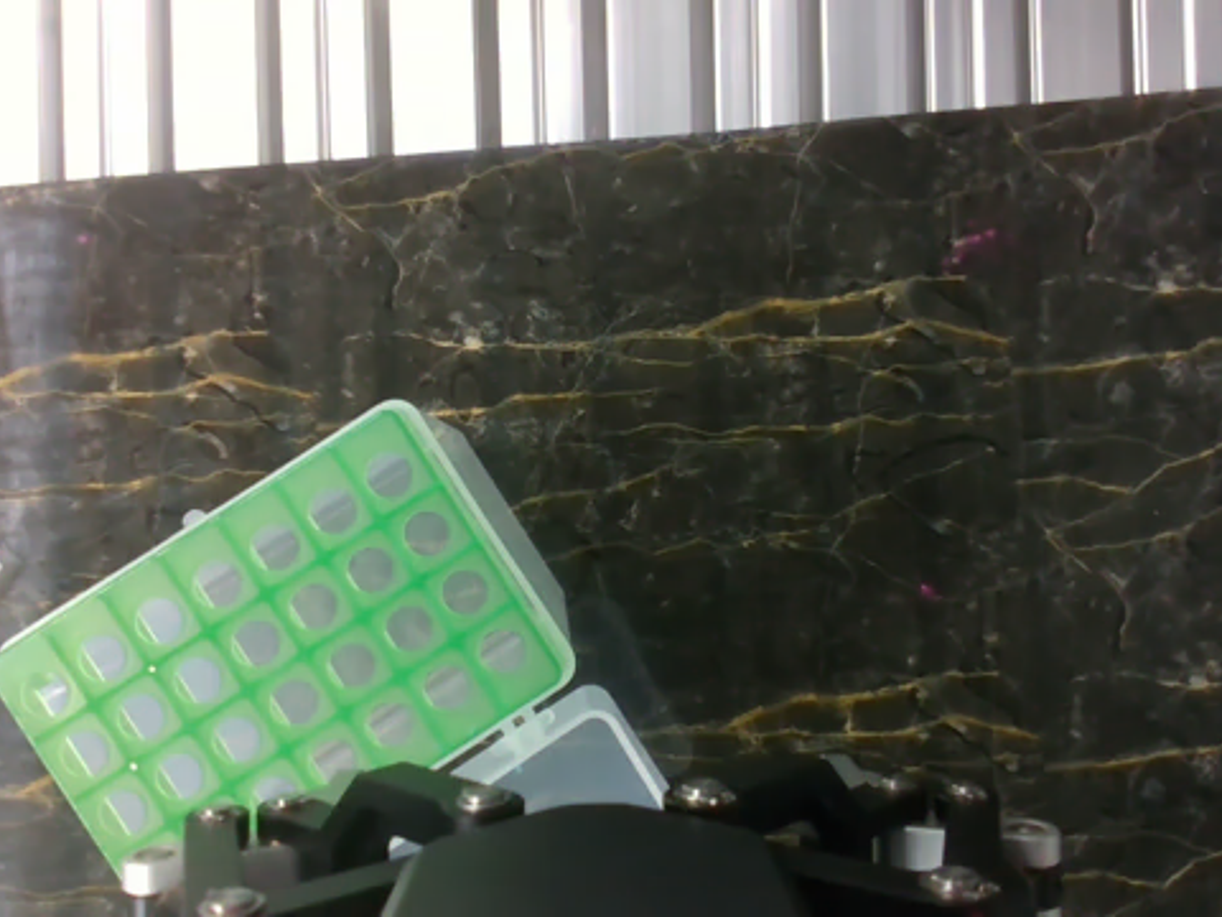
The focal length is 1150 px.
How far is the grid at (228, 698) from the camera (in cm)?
28.3
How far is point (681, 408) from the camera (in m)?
0.421
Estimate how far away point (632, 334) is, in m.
0.421
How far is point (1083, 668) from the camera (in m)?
0.424
